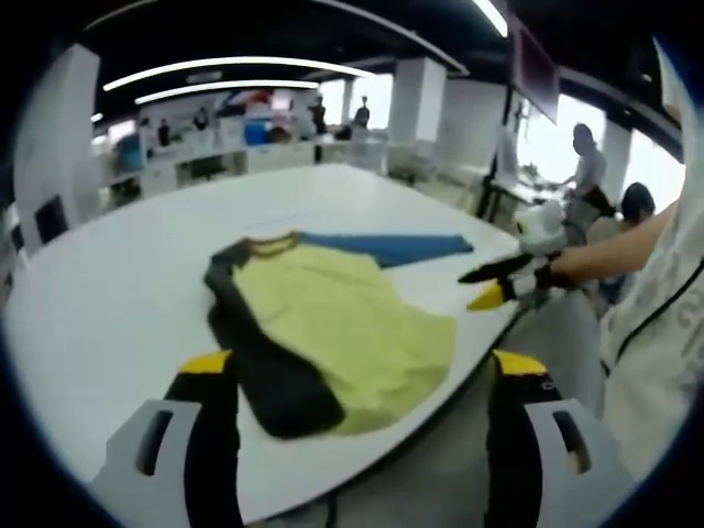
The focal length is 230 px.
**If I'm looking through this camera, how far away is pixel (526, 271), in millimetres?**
251 mm

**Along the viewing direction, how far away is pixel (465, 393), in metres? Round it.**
0.26 m

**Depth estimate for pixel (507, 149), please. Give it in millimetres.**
784 mm

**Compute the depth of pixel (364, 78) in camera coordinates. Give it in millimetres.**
5424 mm

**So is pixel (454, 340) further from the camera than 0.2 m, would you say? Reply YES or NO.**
YES

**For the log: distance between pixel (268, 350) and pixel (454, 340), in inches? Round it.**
10 in

